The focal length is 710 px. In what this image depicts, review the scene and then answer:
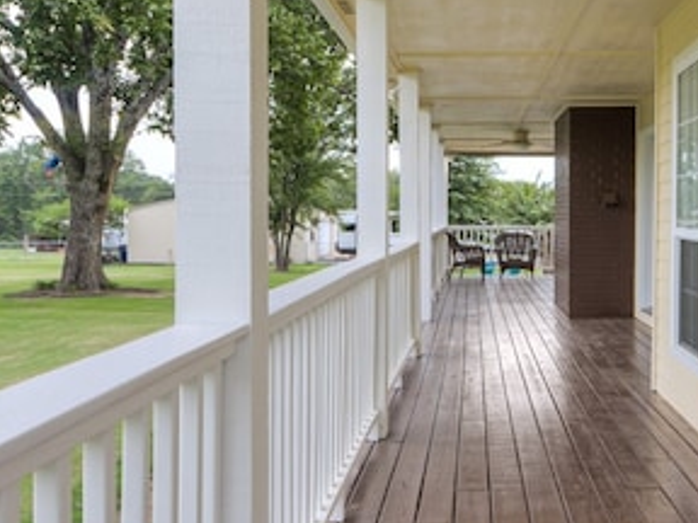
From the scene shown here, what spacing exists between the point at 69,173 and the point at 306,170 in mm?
10256

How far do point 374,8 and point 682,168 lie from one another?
206 centimetres

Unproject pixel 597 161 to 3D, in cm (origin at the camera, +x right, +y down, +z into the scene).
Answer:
(266, -107, 719)

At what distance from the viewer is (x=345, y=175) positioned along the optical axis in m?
16.0

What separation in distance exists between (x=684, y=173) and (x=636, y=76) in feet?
7.30

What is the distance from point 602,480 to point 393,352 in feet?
6.48

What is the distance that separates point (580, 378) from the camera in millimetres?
4788

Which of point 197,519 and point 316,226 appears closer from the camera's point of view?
point 197,519

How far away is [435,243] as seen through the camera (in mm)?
9409

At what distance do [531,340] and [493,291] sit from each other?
12.6 ft

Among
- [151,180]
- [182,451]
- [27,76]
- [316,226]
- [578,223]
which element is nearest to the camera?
[182,451]

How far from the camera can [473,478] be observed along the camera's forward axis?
314 cm

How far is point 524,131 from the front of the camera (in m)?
10.3

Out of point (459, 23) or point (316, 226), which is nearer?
point (459, 23)

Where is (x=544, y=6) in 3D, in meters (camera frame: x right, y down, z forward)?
(1.15, -1.50, 3.93)

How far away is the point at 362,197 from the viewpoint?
392cm

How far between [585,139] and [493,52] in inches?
97.6

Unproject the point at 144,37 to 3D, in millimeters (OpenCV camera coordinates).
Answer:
(-1099, -1275, 4247)

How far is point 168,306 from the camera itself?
9.08 ft

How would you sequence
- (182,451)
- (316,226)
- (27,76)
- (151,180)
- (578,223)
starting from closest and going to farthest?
1. (182,451)
2. (151,180)
3. (27,76)
4. (578,223)
5. (316,226)

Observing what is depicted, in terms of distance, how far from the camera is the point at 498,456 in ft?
11.1

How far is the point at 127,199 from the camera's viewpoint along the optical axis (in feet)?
10.8

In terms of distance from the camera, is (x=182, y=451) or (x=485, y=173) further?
(x=485, y=173)
